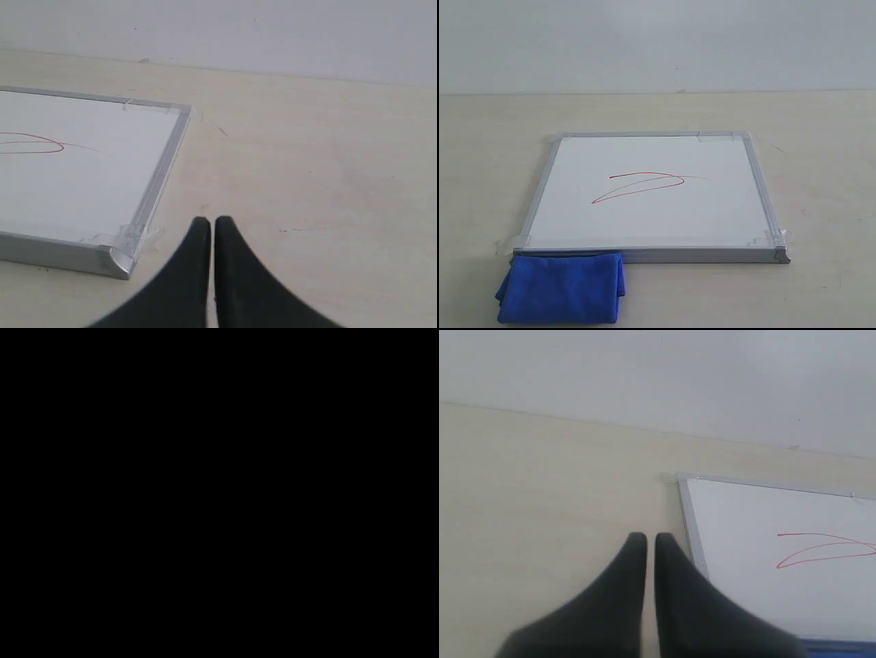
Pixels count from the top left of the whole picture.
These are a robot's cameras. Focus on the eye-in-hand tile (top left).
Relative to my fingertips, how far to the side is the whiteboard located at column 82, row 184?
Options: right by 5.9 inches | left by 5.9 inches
left by 5.9 inches
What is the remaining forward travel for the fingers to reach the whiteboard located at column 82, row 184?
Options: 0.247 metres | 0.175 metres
0.247 metres
